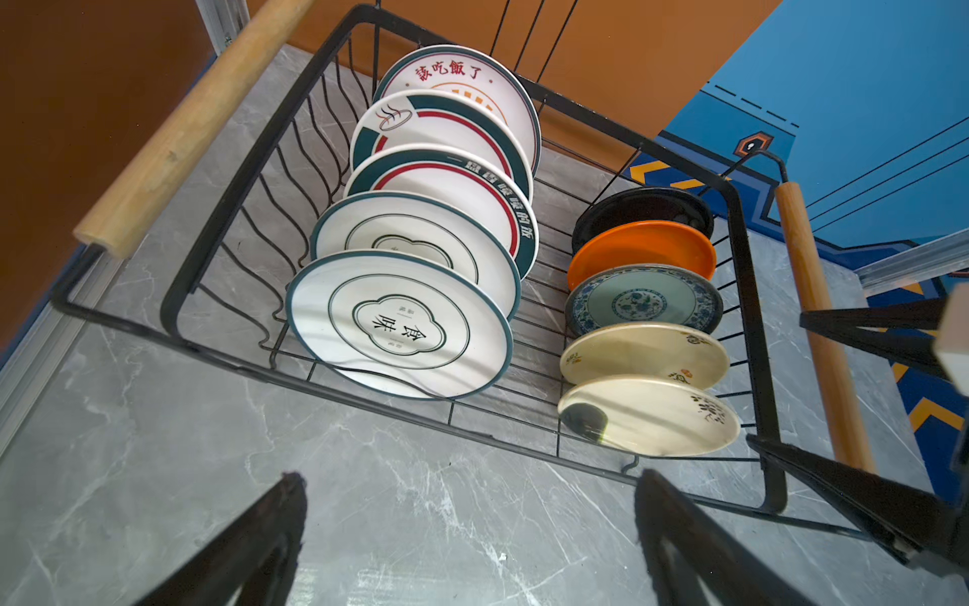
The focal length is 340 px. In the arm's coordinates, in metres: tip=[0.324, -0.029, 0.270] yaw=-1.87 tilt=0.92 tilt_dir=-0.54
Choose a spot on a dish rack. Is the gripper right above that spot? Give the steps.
Dish rack: at (506, 417)
Spot straight below the gripper: (387, 470)
Gap right in the picture ≈ 0.123 m
Gap up in the picture ≈ 0.047 m
Picture right, in the arm's axes = (cos(yaw), sin(yaw)) = (cos(-1.87), sin(-1.87)) = (-0.295, -0.956)
Picture up, in the arm's axes = (-sin(yaw), cos(yaw)) = (0.956, -0.295)
Move = gap right × picture right + gap up × picture up = 0.123 × (-0.295, -0.956) + 0.047 × (0.956, -0.295) = (0.009, -0.131) m
Goal = tip + move = (0.324, -0.029) + (0.009, -0.131) = (0.333, -0.160) m
Length of the move = √(0.009² + (-0.131)²) = 0.131 m
Lined up (within 0.02 m)? 0.131 ≥ 0.02, so no
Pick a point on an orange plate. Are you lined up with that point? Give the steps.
Orange plate: at (667, 243)
Spot straight below the gripper: (387, 470)
Gap right in the picture ≈ 0.249 m
Gap up in the picture ≈ 0.193 m
Picture right, in the arm's axes = (cos(yaw), sin(yaw)) = (cos(-1.87), sin(-1.87)) = (-0.295, -0.956)
Picture up, in the arm's axes = (-sin(yaw), cos(yaw)) = (0.956, -0.295)
Move = gap right × picture right + gap up × picture up = 0.249 × (-0.295, -0.956) + 0.193 × (0.956, -0.295) = (0.111, -0.295) m
Goal = tip + move = (0.324, -0.029) + (0.111, -0.295) = (0.435, -0.324) m
Length of the move = √(0.111² + (-0.295)²) = 0.315 m
Lined up (within 0.02 m)? 0.315 ≥ 0.02, so no
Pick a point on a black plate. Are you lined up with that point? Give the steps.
Black plate: at (647, 203)
Spot straight below the gripper: (387, 470)
Gap right in the picture ≈ 0.236 m
Gap up in the picture ≈ 0.237 m
Picture right, in the arm's axes = (cos(yaw), sin(yaw)) = (cos(-1.87), sin(-1.87)) = (-0.295, -0.956)
Picture up, in the arm's axes = (-sin(yaw), cos(yaw)) = (0.956, -0.295)
Move = gap right × picture right + gap up × picture up = 0.236 × (-0.295, -0.956) + 0.237 × (0.956, -0.295) = (0.157, -0.296) m
Goal = tip + move = (0.324, -0.029) + (0.157, -0.296) = (0.481, -0.325) m
Length of the move = √(0.157² + (-0.296)²) = 0.335 m
Lined up (within 0.02 m)? 0.335 ≥ 0.02, so no
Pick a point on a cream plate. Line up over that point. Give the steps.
Cream plate: at (667, 350)
Spot straight below the gripper: (387, 470)
Gap right in the picture ≈ 0.251 m
Gap up in the picture ≈ 0.097 m
Picture right, in the arm's axes = (cos(yaw), sin(yaw)) = (cos(-1.87), sin(-1.87)) = (-0.295, -0.956)
Picture up, in the arm's axes = (-sin(yaw), cos(yaw)) = (0.956, -0.295)
Move = gap right × picture right + gap up × picture up = 0.251 × (-0.295, -0.956) + 0.097 × (0.956, -0.295) = (0.019, -0.269) m
Goal = tip + move = (0.324, -0.029) + (0.019, -0.269) = (0.343, -0.298) m
Length of the move = √(0.019² + (-0.269)²) = 0.270 m
Lined up to begin with (within 0.02 m)? 0.270 ≥ 0.02, so no
